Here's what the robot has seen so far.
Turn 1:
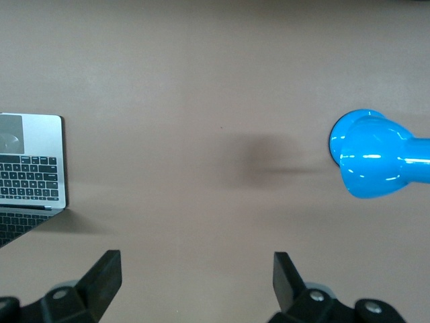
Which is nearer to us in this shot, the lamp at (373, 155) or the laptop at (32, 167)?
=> the lamp
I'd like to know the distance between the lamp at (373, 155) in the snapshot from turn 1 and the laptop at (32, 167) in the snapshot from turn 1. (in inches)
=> 26.1 in
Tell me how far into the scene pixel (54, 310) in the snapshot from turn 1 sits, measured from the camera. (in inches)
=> 3.7 in
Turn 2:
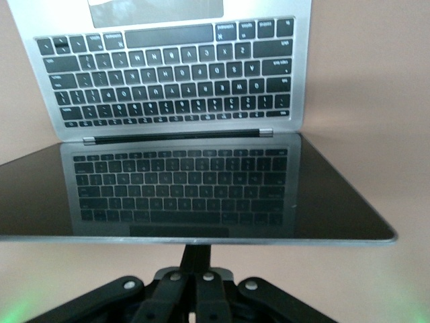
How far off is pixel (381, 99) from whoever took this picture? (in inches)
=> 11.5 in
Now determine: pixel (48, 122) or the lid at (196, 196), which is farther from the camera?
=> pixel (48, 122)
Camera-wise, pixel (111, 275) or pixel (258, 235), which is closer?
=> pixel (258, 235)
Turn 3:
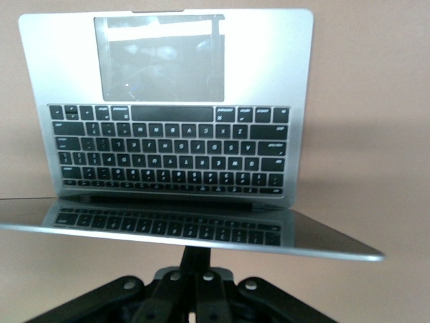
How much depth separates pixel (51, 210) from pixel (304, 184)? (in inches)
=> 2.6 in
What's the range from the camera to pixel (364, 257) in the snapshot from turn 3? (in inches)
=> 5.6 in
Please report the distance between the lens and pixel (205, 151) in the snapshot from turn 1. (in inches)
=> 22.9 in
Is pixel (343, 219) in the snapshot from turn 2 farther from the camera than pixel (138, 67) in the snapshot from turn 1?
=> no
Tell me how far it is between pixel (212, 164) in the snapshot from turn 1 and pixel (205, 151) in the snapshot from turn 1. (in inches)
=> 1.3 in
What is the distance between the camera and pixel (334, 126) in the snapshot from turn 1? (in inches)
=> 22.5 in
